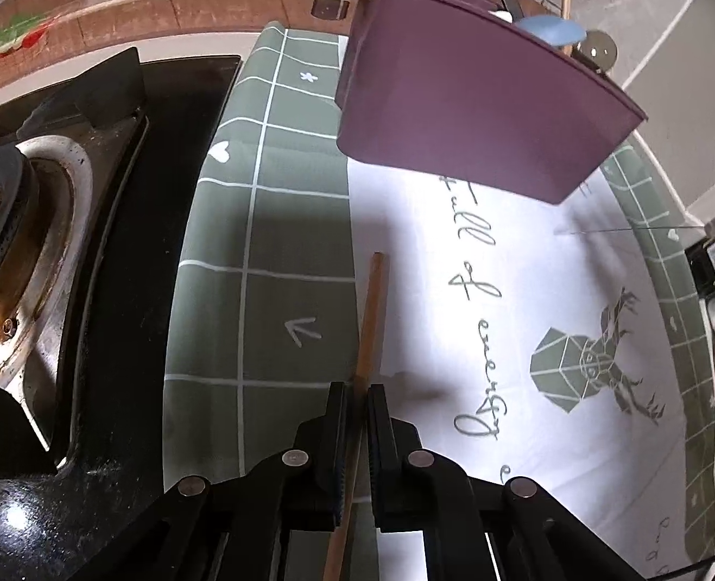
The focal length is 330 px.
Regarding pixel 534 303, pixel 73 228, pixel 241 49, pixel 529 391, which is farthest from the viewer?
pixel 241 49

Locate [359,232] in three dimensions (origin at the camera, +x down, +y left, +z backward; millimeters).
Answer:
(-29, -1, -164)

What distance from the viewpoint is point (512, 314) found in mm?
168

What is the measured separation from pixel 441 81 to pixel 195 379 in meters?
0.17

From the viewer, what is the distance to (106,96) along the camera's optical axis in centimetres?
12.2

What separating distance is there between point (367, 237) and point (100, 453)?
156mm

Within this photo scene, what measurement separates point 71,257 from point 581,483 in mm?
285

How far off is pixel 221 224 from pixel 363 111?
0.09 meters

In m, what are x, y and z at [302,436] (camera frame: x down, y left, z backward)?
(0.044, 0.017, -0.093)

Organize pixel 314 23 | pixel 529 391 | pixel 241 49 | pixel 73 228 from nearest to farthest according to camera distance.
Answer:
pixel 73 228 < pixel 529 391 < pixel 241 49 < pixel 314 23

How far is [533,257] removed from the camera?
191mm

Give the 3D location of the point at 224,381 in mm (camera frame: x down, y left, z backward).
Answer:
(34, 50, -115)

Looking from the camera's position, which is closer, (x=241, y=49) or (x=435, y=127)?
(x=435, y=127)

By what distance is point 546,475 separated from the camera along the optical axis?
13.2 cm

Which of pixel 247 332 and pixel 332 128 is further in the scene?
pixel 332 128

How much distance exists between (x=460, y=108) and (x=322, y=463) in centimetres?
16.8

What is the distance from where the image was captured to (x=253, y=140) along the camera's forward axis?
168 millimetres

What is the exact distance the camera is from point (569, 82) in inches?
4.86

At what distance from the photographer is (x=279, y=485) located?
67 millimetres

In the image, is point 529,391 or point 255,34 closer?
point 529,391

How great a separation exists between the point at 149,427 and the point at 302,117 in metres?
0.19

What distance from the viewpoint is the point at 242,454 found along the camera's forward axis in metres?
0.11

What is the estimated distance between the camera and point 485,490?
0.07 metres
